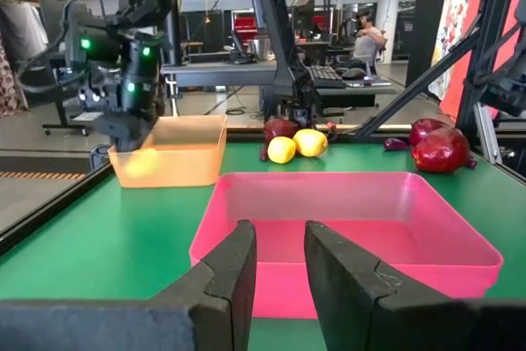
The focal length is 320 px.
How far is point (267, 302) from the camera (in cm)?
27.9
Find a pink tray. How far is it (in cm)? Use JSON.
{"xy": [384, 209], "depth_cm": 42.0}
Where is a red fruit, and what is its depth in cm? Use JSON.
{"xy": [440, 154], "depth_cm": 54.7}
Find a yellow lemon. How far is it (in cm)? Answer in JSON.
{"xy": [281, 151], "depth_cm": 62.0}
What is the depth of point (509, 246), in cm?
36.4
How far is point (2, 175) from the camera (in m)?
3.198
